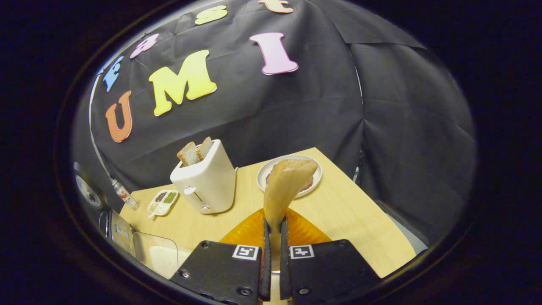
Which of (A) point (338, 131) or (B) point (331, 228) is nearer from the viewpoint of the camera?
(B) point (331, 228)

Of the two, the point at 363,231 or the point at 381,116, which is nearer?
the point at 363,231

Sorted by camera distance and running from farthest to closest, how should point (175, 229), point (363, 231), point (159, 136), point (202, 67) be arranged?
point (159, 136)
point (202, 67)
point (175, 229)
point (363, 231)

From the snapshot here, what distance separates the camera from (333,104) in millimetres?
610

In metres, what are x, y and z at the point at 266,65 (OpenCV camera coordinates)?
(-0.026, -0.458, 0.487)

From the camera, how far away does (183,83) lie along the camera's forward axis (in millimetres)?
455

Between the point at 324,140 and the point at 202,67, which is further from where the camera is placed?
the point at 324,140

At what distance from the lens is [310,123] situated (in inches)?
25.20

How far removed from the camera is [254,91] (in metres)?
0.535

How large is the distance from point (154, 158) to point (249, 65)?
72.5cm

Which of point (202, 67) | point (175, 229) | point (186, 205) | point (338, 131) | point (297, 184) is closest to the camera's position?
point (297, 184)

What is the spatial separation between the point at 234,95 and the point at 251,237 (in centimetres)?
59.4

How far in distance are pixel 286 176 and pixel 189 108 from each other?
24.84 inches

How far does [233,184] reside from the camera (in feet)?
1.390

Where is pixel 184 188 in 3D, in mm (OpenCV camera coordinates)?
(-215, 92, 277)

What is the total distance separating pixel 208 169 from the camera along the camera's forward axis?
0.297 m

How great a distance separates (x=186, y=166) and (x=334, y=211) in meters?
0.380

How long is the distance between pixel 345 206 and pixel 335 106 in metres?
0.576

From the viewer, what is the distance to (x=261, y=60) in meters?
0.474

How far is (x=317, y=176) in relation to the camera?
1.261 ft

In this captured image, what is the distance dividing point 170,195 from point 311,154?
622mm

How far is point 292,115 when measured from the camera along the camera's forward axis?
608 mm

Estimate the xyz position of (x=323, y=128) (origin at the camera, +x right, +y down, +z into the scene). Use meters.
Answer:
(0.267, -0.158, 0.660)
